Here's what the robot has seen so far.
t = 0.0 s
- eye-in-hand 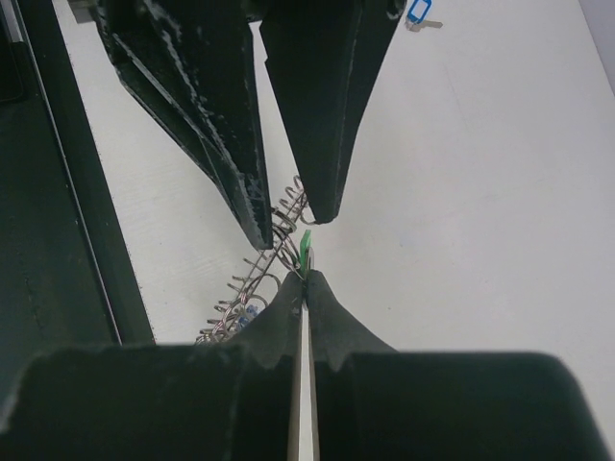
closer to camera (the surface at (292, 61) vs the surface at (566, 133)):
The surface at (292, 61).
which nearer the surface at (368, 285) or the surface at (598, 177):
The surface at (368, 285).
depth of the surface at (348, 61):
0.103 meters.
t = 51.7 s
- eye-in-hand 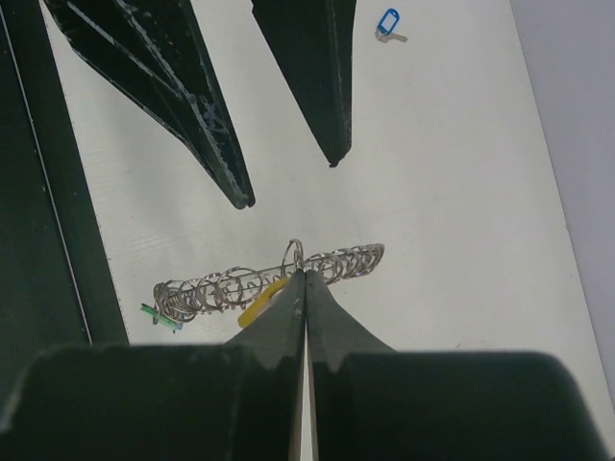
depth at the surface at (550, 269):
0.627 meters.
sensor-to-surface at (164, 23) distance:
0.093 meters.
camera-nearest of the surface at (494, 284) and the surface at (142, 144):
The surface at (142, 144).
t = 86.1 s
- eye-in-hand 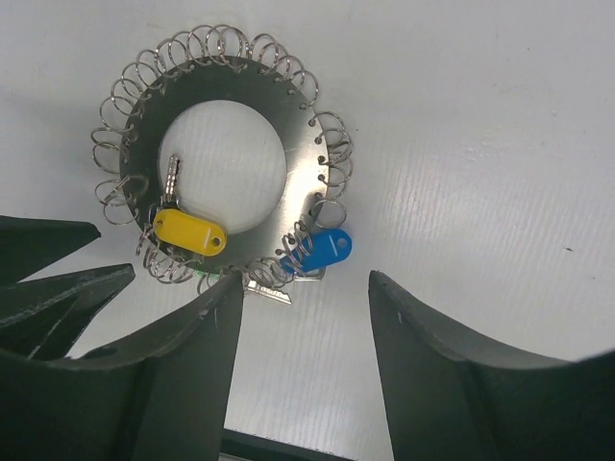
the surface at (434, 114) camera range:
0.245 meters.
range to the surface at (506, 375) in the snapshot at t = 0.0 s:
0.032 meters.
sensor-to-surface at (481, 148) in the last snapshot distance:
0.246 meters.
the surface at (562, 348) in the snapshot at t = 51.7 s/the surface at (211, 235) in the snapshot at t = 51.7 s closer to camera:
The surface at (211, 235) in the snapshot at t = 51.7 s.
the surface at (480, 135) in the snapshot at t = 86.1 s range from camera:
0.245 meters.
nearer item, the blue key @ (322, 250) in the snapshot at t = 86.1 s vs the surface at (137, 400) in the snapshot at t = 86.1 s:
The surface at (137, 400) in the snapshot at t = 86.1 s.
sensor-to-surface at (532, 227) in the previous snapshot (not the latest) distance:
0.620 meters.
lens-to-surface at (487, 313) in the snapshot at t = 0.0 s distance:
0.473 meters.
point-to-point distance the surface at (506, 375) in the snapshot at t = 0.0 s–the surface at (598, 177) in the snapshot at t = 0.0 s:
0.645 meters.
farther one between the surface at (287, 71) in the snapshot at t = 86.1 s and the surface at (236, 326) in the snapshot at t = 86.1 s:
The surface at (287, 71) in the snapshot at t = 86.1 s.
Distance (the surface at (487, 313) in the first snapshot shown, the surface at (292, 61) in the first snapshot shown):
0.451 meters.
